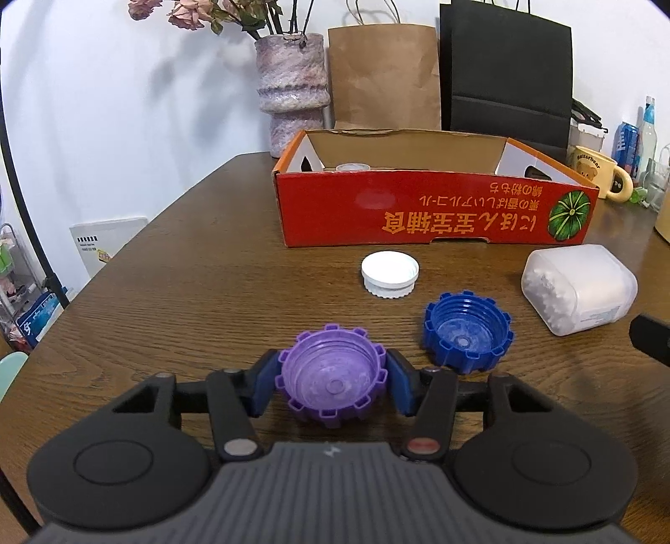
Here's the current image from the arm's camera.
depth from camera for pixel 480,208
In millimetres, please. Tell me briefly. The z-distance from the camera to pixel 480,208 is 245 mm.
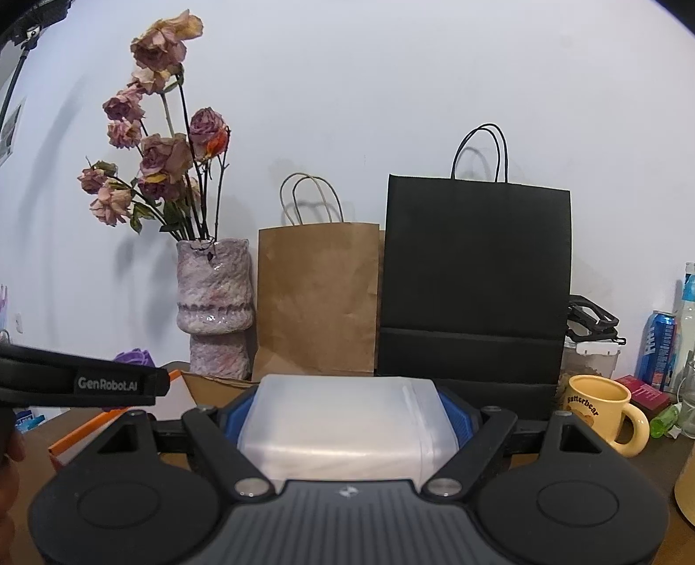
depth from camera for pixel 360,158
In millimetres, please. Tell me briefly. The z-distance from the camera to pixel 360,158 is 509 mm.
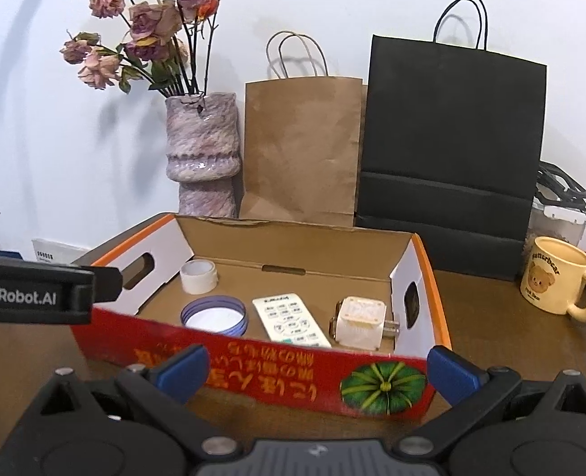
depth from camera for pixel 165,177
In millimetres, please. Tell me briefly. The z-distance from the camera to pixel 165,177 is 694 mm.
